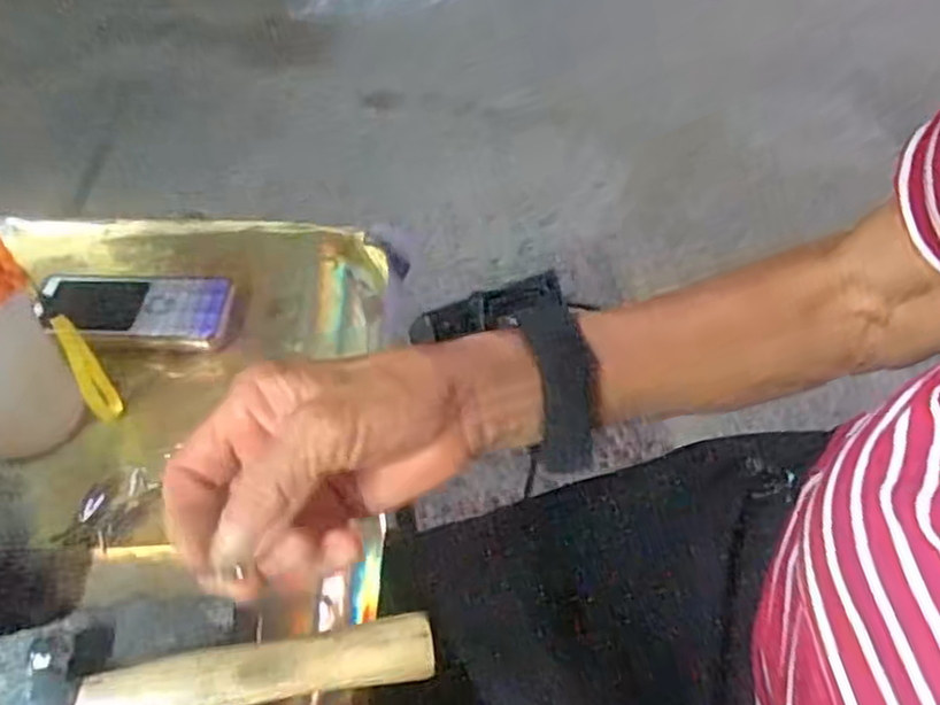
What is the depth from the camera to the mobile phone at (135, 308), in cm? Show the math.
Edges: (35, 307), (232, 311)
Real size across the line of sight ≈ 12.4 cm
Size in the image = √((232 - 35)² + (311 - 307)²) = 197 px
Focal length ≈ 790 px
Depth = focal length · real size / size in the image = 790 · 12.4 / 197 = 49.7 cm
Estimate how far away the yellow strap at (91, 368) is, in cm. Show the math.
Edges: (56, 316), (115, 420)
Real size across the line of sight ≈ 6.5 cm
Size in the image = √((115 - 56)² + (420 - 316)²) = 120 px
Depth = focal length · real size / size in the image = 790 · 6.5 / 120 = 42.8 cm
